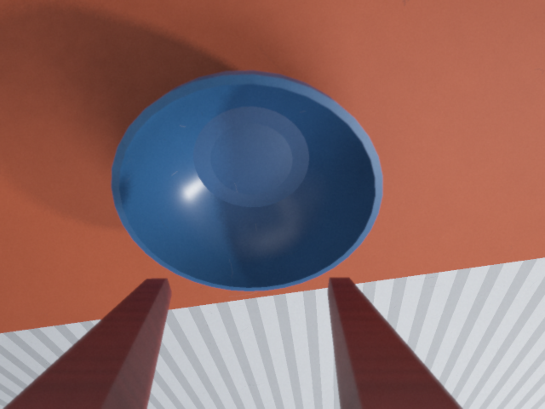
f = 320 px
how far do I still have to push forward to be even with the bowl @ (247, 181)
3.0 in.
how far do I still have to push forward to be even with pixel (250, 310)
3.3 in.
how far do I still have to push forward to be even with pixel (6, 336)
3.0 in.
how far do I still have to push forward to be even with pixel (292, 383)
3.5 in.
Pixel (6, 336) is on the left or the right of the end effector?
Left.
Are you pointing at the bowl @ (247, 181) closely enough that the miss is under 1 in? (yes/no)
Yes.
